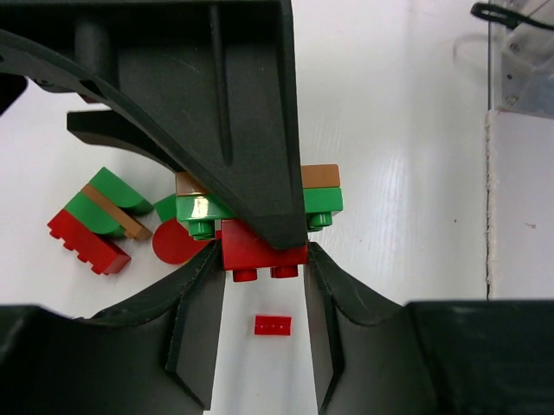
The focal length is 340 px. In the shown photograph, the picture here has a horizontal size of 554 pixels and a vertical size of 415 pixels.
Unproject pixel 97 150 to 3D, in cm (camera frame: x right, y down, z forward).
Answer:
(-17.8, -5.6, 32.8)

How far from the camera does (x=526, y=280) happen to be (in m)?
0.32

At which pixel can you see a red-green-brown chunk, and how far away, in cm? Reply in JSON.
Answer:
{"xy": [91, 220], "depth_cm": 28.2}

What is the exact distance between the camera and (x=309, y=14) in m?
0.38

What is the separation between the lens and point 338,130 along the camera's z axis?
1.136 ft

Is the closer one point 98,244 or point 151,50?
point 151,50

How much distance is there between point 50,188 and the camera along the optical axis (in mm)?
317

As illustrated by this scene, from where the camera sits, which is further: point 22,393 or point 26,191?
point 26,191

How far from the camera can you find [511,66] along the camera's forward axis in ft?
1.20

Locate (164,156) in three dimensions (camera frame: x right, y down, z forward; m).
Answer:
(-0.055, -0.025, 0.161)

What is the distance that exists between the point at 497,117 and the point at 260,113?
1.125 feet

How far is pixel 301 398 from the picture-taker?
0.29 meters

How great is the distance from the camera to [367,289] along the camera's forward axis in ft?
0.30

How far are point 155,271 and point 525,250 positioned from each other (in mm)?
349

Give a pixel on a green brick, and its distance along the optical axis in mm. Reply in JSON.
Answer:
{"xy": [322, 202], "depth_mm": 135}

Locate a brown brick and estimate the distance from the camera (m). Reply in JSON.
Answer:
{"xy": [319, 175], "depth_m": 0.136}

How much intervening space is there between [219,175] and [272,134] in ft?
0.07

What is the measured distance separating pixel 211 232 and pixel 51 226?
22.1 centimetres

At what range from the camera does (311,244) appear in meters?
0.14

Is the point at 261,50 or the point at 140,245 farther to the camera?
the point at 140,245
